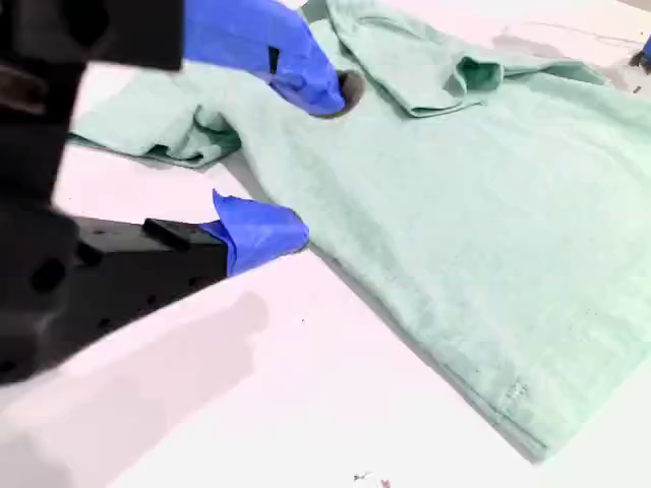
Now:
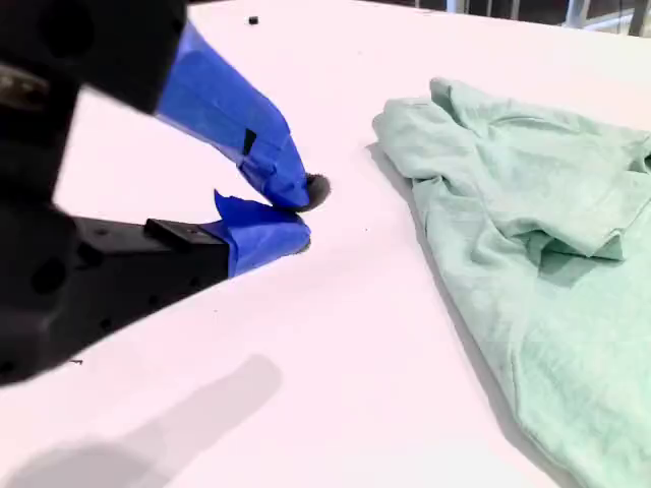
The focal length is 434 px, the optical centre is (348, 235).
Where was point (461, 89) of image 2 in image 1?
out of view
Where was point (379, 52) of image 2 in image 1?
out of view
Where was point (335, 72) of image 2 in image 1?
out of view
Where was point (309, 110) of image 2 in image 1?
out of view
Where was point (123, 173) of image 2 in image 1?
out of view
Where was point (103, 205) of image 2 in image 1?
out of view
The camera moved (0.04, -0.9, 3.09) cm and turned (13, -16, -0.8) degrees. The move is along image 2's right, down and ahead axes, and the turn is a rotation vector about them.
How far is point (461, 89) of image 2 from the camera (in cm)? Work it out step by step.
Same point in image 1: out of view, so can't triangulate
Depth by eye ≈ 26.7 cm
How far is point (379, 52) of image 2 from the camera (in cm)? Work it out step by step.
Same point in image 1: out of view, so can't triangulate
Depth by eye ≈ 52.3 cm
